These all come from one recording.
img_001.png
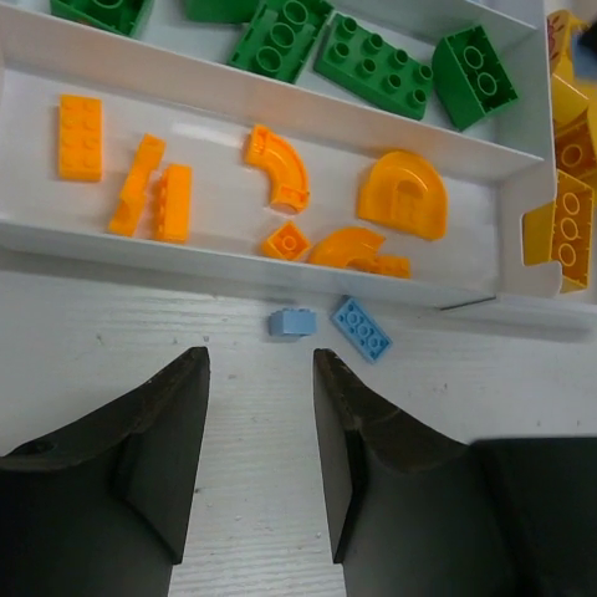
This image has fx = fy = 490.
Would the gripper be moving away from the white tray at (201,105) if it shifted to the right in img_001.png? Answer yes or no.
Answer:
Yes.
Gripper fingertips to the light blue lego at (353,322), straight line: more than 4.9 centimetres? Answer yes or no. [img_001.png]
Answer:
Yes.
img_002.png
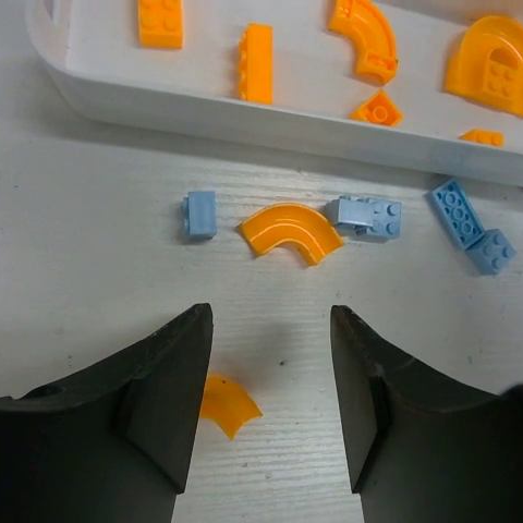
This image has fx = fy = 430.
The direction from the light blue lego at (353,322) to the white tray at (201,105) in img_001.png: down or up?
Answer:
up
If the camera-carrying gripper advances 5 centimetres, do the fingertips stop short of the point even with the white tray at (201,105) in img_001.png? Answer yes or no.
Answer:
Yes.
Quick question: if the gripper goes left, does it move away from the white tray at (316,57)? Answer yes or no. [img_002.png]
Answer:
Yes.
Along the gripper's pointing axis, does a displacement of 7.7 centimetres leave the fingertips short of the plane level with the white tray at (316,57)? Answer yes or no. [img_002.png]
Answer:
Yes.
